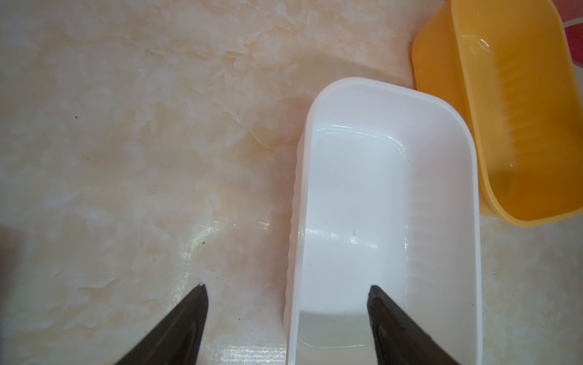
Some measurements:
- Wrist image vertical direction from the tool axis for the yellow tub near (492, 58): up
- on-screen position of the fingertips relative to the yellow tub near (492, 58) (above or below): below
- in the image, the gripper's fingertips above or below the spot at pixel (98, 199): below
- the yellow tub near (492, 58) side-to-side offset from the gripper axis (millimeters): right: 306
